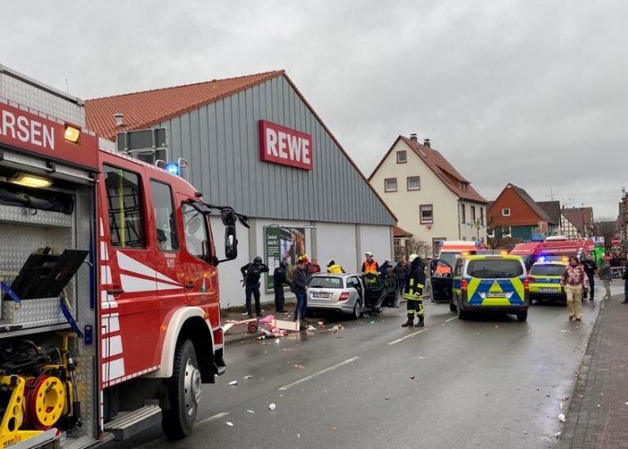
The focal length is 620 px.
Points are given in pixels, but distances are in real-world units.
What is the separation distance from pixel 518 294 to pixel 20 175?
45.6ft

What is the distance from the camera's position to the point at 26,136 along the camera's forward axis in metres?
3.90

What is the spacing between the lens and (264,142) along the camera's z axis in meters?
21.9

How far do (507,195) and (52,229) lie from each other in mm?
75968

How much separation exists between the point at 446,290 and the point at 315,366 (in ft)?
47.2

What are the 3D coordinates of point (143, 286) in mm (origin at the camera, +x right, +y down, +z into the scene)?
(-1472, 537, 5312)

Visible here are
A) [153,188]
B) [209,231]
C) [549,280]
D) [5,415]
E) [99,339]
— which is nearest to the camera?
[5,415]

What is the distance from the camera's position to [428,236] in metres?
52.4

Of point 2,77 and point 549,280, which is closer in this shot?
point 2,77

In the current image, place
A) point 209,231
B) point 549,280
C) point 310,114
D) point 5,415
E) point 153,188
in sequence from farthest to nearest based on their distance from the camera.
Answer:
point 310,114, point 549,280, point 209,231, point 153,188, point 5,415

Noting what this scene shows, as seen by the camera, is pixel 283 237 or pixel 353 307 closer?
pixel 353 307

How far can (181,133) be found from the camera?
18.2m

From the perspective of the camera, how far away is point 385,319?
17.5m

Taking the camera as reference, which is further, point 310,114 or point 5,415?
point 310,114

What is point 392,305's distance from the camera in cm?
1984

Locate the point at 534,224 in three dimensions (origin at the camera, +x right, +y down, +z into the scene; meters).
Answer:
(26.06, 0.00, 72.75)

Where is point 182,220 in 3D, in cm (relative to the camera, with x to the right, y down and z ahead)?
(-135, -4, 634)

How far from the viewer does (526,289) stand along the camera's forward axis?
15773 mm

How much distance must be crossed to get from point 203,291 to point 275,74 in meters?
18.0

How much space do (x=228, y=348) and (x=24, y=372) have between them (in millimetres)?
8540

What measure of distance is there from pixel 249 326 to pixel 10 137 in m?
11.1

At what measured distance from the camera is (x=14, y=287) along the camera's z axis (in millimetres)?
4047

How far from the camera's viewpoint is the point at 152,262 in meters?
5.53
